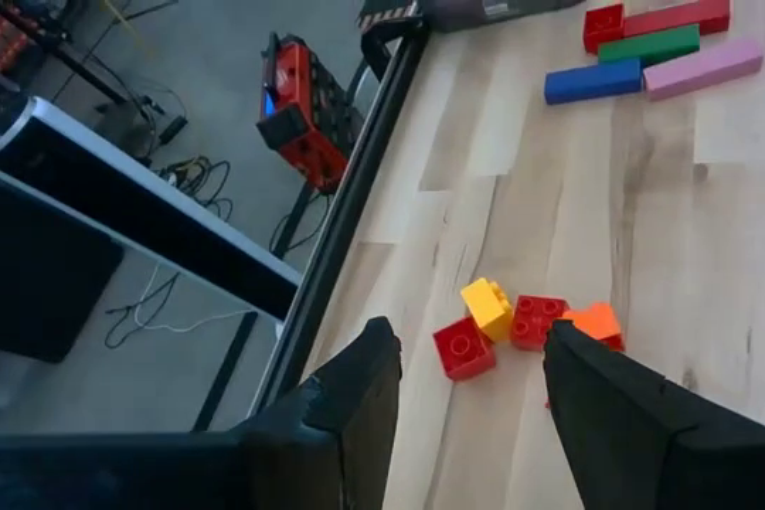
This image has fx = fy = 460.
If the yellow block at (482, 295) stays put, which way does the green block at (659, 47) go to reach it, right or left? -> Left.
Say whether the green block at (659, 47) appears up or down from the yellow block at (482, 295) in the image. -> Up.
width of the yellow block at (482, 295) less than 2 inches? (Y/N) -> Y.
